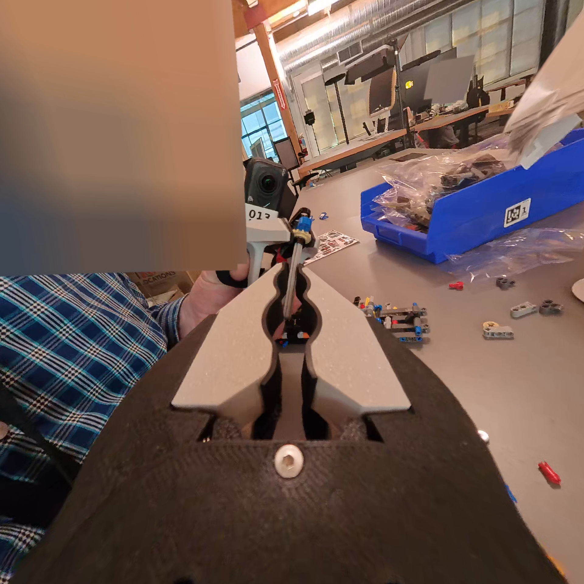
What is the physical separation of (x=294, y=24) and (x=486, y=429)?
6.69 metres

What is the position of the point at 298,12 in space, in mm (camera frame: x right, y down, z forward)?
(105, -4500, 3951)

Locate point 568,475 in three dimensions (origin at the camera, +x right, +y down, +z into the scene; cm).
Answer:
(16.6, 11.0, 14.7)

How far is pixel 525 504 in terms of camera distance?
0.14 metres

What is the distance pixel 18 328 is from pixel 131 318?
91mm

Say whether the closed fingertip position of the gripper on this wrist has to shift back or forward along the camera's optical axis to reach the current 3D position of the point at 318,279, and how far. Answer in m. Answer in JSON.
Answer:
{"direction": "back", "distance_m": 0.036}

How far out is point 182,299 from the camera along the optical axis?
305mm

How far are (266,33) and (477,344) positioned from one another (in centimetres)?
550.6

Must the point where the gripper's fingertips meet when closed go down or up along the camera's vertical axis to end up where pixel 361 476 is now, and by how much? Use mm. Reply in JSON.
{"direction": "down", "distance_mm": 51}

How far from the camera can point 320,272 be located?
49.8cm

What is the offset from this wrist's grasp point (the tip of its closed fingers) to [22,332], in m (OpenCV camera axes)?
(-0.184, 0.042, 0.015)

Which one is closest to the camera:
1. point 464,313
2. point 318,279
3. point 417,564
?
point 417,564

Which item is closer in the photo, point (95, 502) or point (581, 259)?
point (95, 502)

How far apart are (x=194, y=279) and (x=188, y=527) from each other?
2.91 meters

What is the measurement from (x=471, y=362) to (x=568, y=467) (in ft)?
0.29

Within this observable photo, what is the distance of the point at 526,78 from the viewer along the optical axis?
13.340 feet

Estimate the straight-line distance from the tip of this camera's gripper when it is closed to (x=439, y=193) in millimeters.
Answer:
314

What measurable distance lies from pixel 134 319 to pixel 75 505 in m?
0.25

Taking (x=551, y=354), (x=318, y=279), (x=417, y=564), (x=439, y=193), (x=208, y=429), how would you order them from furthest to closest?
(x=439, y=193) → (x=551, y=354) → (x=318, y=279) → (x=208, y=429) → (x=417, y=564)

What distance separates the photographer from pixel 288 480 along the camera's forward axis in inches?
1.85

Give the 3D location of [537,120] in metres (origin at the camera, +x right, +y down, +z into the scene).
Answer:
(0.250, -0.174, 0.249)

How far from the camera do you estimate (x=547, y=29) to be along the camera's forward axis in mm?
679

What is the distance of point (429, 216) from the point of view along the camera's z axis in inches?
15.46

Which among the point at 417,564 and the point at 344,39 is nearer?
the point at 417,564

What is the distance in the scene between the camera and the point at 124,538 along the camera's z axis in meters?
0.04

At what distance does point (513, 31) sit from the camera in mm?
4950

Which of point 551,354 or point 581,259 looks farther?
point 581,259
